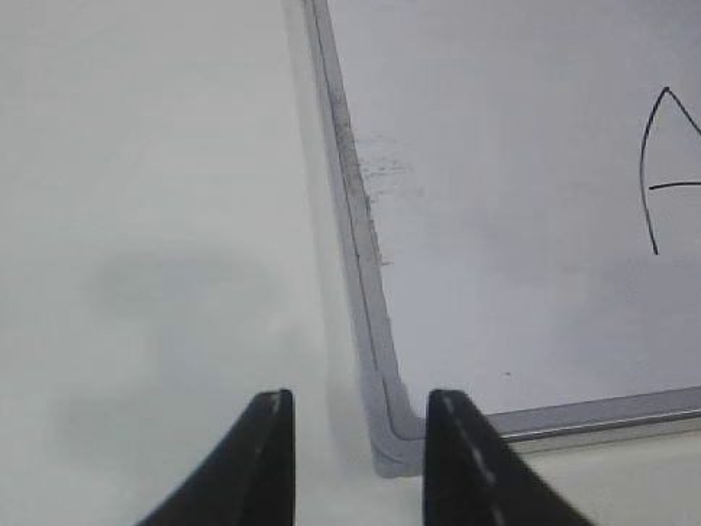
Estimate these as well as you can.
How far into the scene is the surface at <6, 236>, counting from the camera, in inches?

Somewhere near 16.3 in.

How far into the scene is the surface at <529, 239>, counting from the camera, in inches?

Somewhere near 15.1 in.

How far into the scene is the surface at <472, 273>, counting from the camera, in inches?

Somewhere near 14.6 in.

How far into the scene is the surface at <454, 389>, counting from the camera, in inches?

Somewhere near 13.0 in.

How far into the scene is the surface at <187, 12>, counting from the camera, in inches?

Somewhere near 21.6 in.

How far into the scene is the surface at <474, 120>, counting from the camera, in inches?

Somewhere near 17.5 in.

